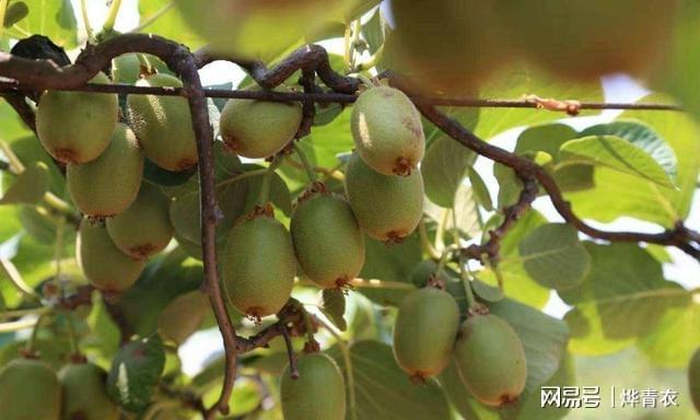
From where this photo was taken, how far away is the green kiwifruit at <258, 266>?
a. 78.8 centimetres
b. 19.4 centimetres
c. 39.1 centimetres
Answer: a.
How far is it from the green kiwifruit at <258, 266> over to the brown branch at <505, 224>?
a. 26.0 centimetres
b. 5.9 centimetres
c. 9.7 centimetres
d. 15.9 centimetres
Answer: a.
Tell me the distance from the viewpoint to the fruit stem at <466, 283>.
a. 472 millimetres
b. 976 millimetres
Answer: b.
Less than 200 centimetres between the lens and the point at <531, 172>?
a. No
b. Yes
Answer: b.
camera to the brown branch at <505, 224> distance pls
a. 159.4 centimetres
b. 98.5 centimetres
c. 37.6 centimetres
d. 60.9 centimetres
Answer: b.
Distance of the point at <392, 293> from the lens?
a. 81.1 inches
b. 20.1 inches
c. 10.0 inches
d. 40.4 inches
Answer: d.
